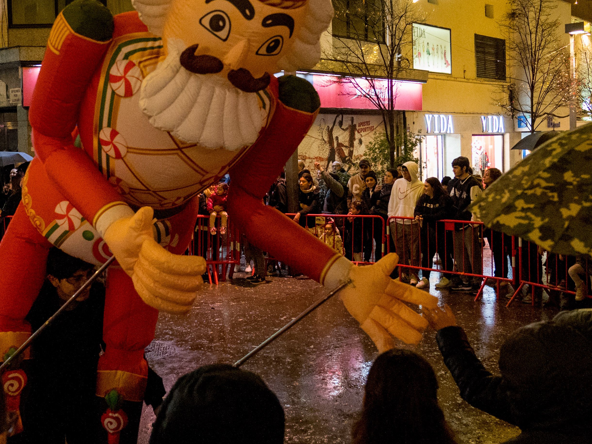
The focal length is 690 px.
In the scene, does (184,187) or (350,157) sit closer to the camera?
(184,187)

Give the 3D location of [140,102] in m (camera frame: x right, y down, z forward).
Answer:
(-0.54, -0.42, 2.35)

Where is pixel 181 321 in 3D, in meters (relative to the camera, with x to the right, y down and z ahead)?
(-1.24, 1.08, 7.46)

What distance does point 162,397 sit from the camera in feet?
10.6

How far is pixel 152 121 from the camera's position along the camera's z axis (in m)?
2.34

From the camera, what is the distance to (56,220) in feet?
8.68

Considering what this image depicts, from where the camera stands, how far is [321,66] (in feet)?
53.3

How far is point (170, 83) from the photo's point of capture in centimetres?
232

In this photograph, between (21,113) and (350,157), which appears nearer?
(21,113)

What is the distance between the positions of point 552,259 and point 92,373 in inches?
272

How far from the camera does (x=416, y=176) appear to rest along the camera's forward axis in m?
9.95

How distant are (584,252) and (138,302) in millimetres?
1764

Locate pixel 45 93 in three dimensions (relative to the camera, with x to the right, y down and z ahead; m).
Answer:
(-0.95, -0.49, 2.50)

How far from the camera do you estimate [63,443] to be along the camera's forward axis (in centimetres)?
286

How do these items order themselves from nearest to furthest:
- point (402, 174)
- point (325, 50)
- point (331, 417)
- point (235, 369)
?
point (235, 369)
point (331, 417)
point (402, 174)
point (325, 50)

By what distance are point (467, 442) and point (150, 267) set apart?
10.4 ft

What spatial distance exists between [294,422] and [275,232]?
7.66 ft

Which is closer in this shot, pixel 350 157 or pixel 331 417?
pixel 331 417

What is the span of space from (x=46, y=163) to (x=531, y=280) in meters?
7.36

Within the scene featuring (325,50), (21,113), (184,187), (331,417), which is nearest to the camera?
(184,187)

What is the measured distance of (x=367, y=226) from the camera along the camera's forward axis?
34.7 ft

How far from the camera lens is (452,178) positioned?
36.3ft

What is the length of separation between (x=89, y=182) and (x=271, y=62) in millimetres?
789
